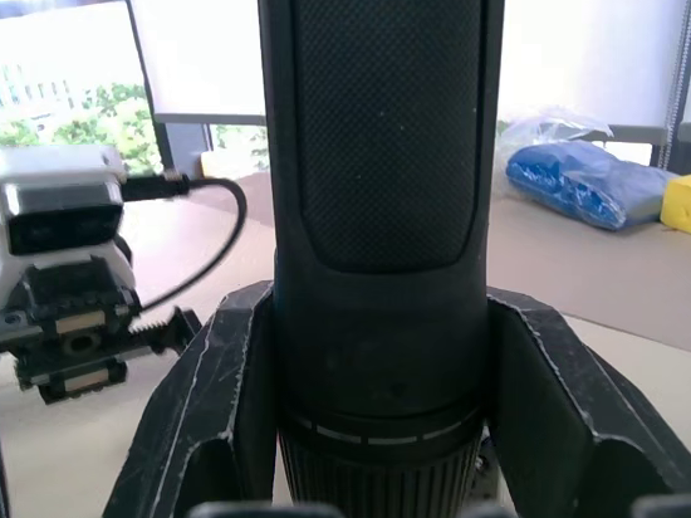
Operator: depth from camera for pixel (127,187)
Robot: 20.2 cm
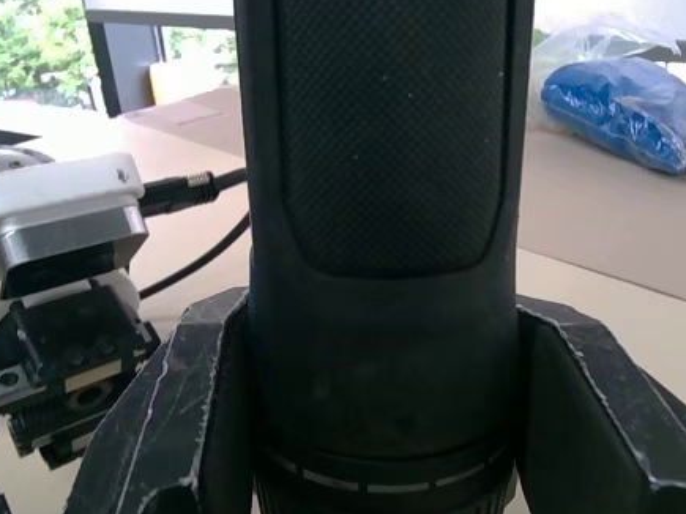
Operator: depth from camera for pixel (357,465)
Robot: 7.6 cm
